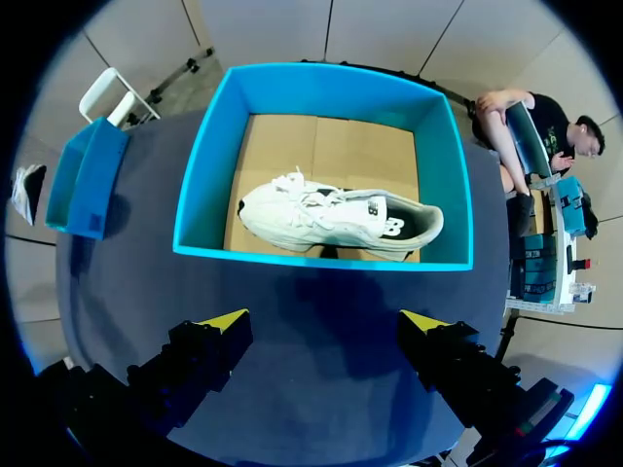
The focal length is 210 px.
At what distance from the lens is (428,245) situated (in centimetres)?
32.6

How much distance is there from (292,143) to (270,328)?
0.34m

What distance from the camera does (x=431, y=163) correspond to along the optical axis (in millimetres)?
318

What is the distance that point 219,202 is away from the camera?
0.971 ft

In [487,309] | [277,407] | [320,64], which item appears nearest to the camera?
[320,64]

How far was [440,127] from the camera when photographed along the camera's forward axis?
0.901ft

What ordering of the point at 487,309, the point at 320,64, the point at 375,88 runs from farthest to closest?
the point at 487,309 → the point at 375,88 → the point at 320,64

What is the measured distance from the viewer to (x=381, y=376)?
0.33 m

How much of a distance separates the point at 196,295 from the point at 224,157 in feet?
0.82

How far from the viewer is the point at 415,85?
24.4 cm

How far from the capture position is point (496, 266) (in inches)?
14.71

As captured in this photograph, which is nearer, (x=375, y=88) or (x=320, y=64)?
(x=320, y=64)

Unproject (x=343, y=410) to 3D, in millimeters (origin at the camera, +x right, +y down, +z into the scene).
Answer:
(38, 352, 313)

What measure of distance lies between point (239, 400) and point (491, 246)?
66.2 cm

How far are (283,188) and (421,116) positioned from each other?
30.8cm

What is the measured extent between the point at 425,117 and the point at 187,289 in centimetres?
56.7

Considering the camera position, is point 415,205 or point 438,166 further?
point 438,166

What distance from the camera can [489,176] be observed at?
400mm

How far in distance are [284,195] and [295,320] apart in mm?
206

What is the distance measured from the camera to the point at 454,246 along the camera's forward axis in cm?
25.7

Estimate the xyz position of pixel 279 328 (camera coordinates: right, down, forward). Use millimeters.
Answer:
(-77, 153, 324)

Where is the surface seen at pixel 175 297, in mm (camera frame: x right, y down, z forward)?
(-290, 113, 311)

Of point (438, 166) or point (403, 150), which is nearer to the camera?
point (438, 166)
